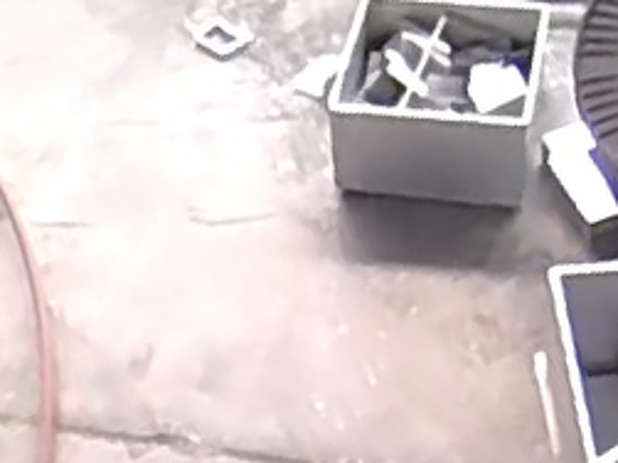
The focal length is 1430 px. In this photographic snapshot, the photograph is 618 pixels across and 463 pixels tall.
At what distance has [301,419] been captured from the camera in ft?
3.17

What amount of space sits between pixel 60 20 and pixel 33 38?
3.4 centimetres

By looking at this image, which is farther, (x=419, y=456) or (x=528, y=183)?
(x=528, y=183)

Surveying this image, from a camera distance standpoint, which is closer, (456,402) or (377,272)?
(456,402)

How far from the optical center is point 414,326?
103.0 centimetres

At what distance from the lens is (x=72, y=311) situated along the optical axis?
1.06 metres

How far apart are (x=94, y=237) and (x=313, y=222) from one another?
0.17m

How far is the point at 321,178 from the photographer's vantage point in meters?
1.15

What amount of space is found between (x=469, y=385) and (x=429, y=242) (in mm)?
142

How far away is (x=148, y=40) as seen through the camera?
4.289 ft

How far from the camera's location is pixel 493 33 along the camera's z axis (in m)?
1.17

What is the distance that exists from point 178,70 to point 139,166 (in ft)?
0.45

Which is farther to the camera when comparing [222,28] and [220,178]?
[222,28]

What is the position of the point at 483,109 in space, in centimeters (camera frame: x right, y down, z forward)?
(13.8, -9.6, 112.9)

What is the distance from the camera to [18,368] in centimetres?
102.6

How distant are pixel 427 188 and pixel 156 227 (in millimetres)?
213

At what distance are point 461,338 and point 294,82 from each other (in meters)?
0.33

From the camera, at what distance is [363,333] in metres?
1.02

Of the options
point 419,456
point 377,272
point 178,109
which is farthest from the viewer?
point 178,109

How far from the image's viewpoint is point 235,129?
120.4 cm

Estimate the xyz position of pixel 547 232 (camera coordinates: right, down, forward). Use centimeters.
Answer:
(17.9, 0.1, 106.6)

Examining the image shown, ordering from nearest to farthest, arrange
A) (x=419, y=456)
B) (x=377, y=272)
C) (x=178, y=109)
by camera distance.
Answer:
(x=419, y=456) < (x=377, y=272) < (x=178, y=109)

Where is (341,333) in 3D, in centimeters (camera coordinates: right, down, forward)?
(2.3, 7.4, 102.5)
